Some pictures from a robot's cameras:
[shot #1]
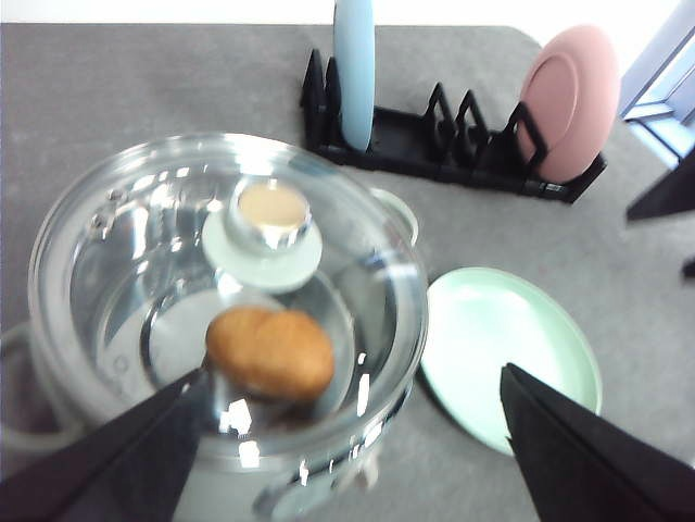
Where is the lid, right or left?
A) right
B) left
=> B
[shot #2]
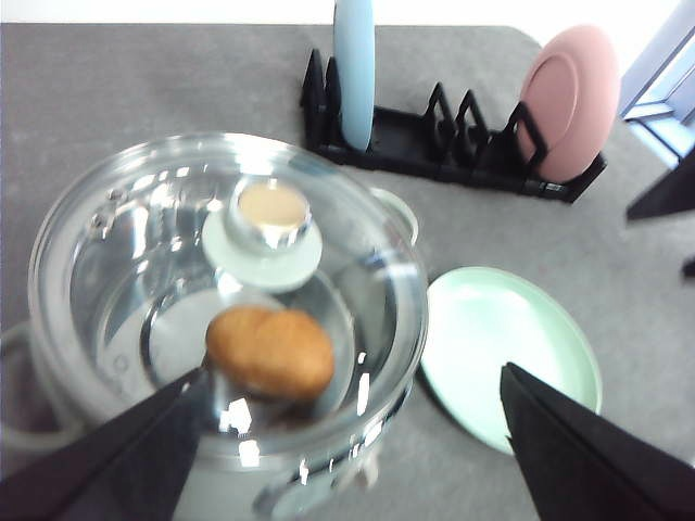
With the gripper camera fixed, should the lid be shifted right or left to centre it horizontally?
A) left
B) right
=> B
